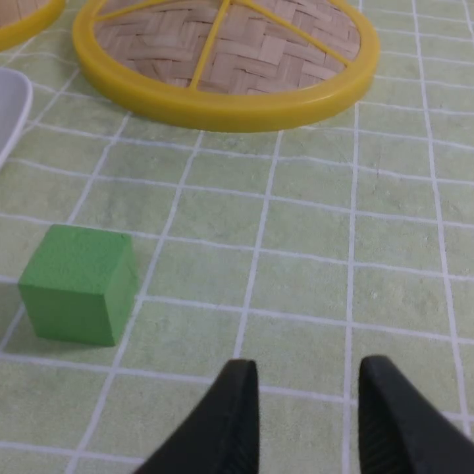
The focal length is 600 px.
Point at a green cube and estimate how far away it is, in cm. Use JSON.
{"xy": [78, 282], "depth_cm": 23.1}
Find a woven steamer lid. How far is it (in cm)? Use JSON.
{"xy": [213, 64], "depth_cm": 38.5}
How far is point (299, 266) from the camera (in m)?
0.295
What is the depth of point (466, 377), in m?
0.256
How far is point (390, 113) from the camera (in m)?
0.406
